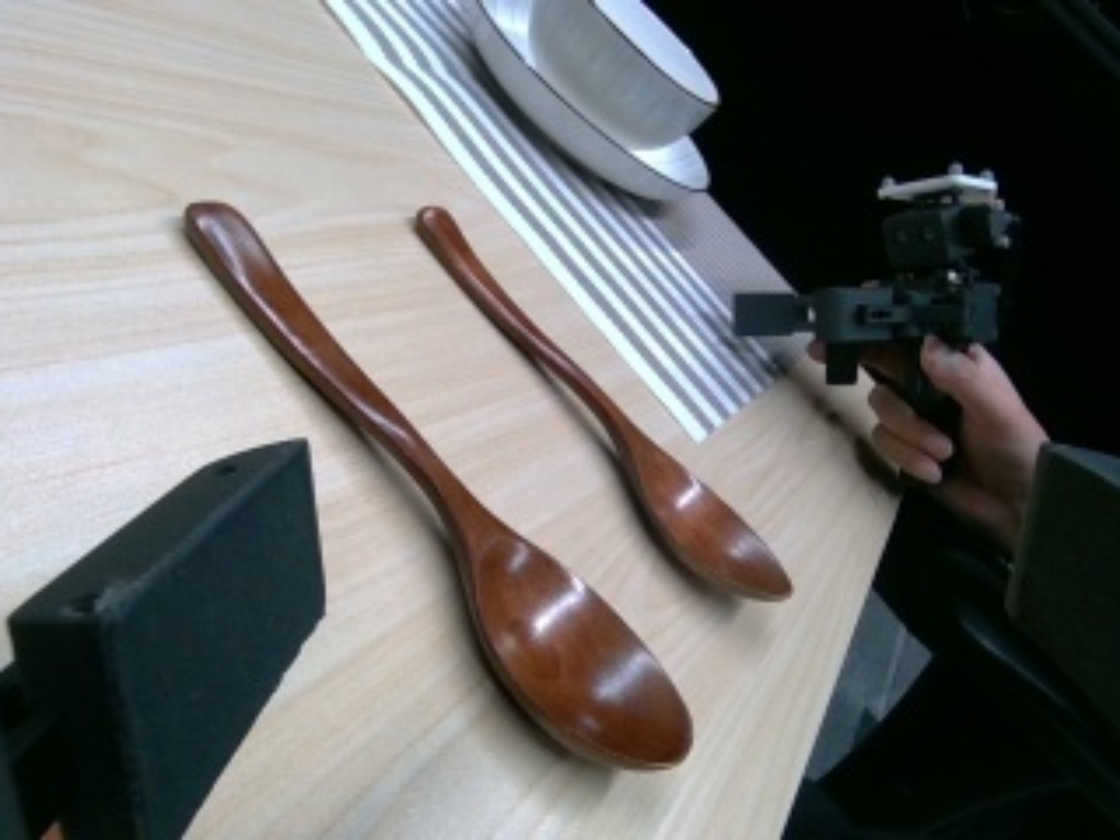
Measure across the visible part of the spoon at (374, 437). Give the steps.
True span ≈ 17.6 cm
Edges: (186, 222), (663, 767)
Apparent span = √((663 - 186)² + (767 - 222)²) = 724 px
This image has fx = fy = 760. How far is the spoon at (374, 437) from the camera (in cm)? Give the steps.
Depth = focal length × true span / apparent span = 760 × 17.6 / 724 = 18.5 cm
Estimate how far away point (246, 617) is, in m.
0.070
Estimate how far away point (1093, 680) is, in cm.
8.3
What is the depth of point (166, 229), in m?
0.193
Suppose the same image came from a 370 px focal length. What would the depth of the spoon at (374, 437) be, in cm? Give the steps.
Depth = focal length × true span / apparent span = 370 × 17.6 / 724 = 9.0 cm
